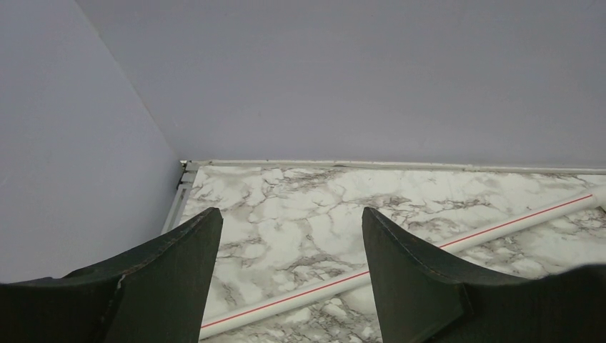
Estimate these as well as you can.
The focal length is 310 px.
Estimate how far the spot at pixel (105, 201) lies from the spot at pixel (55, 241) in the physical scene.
9.5 centimetres
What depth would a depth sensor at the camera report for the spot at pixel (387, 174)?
61.9 centimetres
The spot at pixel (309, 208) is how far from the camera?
58.5 centimetres
